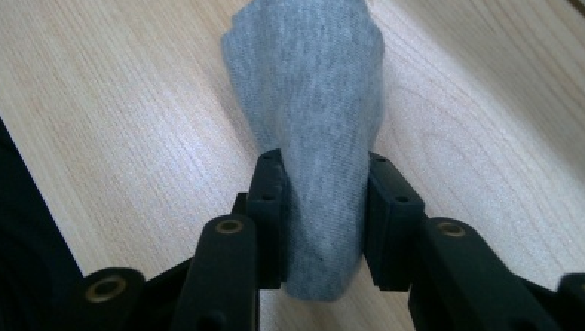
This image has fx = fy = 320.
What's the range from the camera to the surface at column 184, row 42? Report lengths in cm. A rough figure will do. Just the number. 13
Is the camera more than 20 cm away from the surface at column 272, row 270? no
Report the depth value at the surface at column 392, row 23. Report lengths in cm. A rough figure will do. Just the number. 12
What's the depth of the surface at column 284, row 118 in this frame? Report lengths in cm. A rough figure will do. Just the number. 9
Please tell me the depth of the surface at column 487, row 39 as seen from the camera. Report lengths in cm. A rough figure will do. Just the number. 12
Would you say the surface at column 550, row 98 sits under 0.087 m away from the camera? no
